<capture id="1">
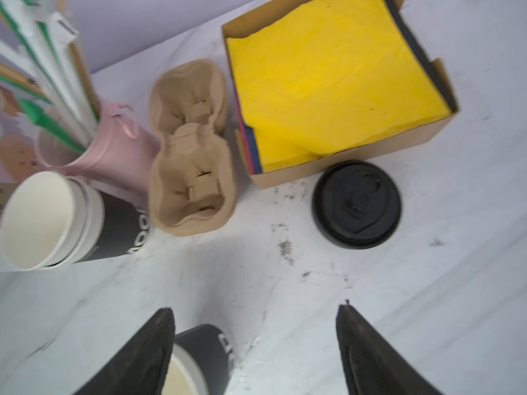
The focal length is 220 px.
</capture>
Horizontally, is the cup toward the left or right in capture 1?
left
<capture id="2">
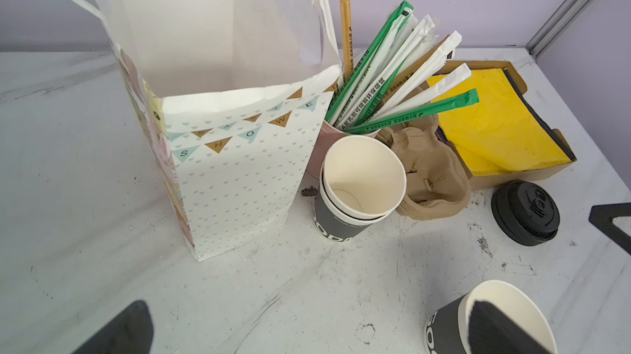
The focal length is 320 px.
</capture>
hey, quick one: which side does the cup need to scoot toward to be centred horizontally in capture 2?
left
